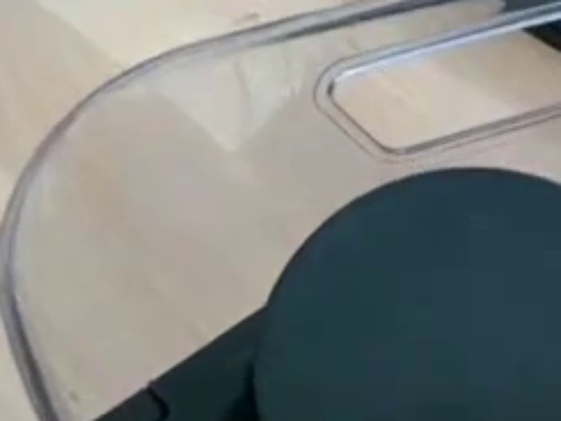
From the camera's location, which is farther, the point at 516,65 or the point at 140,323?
the point at 516,65

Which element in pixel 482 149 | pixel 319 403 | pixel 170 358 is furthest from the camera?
pixel 482 149

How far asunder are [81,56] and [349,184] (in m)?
0.098

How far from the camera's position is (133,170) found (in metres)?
0.224

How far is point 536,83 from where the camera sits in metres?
0.229

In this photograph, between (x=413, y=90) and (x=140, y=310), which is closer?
(x=140, y=310)

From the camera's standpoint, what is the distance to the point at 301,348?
0.083 m

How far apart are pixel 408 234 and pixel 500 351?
0.017 meters

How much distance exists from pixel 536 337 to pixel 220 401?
1.31 inches

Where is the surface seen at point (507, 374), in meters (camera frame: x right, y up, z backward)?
(0.024, -0.017, -0.076)

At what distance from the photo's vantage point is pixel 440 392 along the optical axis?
0.077 meters

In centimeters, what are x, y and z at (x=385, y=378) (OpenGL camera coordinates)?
(1.1, -1.8, -7.8)

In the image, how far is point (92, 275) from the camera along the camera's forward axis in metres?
0.207

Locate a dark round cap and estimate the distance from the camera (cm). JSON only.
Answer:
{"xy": [472, 383], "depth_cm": 7.6}

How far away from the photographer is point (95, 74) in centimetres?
24.4

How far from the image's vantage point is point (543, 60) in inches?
9.18

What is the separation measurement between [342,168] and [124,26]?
0.091 metres

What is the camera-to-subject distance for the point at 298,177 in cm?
21.8
